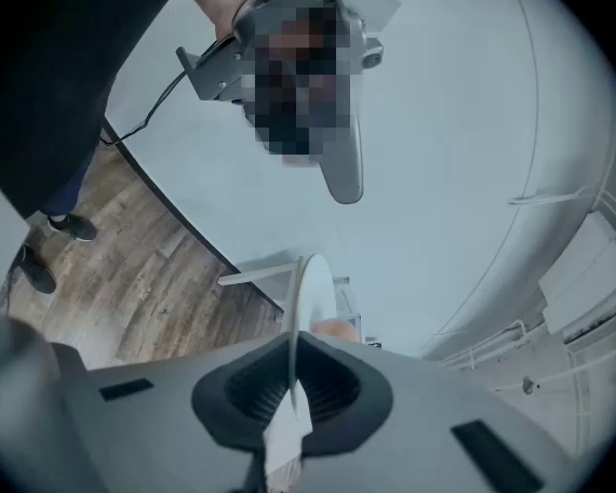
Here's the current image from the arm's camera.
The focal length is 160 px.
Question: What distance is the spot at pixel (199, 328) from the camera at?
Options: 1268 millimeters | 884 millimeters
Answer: 884 millimeters

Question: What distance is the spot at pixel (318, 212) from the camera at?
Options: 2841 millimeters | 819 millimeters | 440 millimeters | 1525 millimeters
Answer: 819 millimeters

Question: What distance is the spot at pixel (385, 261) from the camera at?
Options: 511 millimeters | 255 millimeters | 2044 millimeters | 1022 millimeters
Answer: 1022 millimeters

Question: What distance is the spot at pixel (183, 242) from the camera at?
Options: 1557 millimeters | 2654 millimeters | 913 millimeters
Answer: 913 millimeters

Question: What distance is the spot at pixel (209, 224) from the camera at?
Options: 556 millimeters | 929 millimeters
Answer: 929 millimeters

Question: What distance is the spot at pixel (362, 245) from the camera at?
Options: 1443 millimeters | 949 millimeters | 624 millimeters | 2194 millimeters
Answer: 949 millimeters

